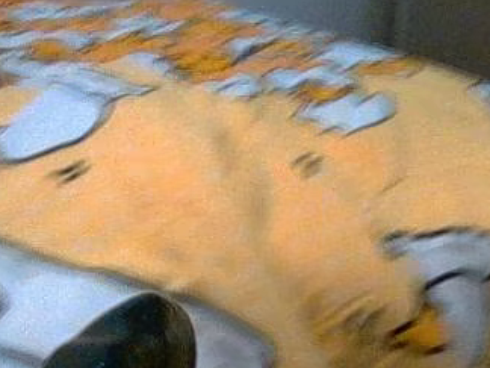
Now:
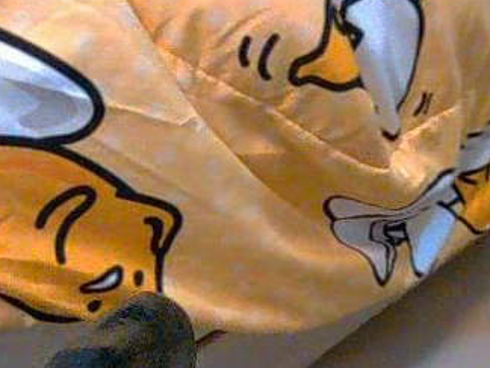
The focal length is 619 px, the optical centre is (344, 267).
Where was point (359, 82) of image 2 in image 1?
[441, 348]
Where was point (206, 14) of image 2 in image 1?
[326, 294]
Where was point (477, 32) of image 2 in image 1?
out of view
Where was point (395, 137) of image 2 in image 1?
out of view
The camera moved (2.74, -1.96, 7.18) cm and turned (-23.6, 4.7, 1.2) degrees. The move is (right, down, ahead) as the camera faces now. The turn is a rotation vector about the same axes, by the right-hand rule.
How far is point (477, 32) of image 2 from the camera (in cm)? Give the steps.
Same point in image 1: out of view, so can't triangulate
Estimated depth ≈ 50.4 cm
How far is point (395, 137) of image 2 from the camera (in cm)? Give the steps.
Same point in image 1: out of view, so can't triangulate
Estimated depth ≈ 49.5 cm
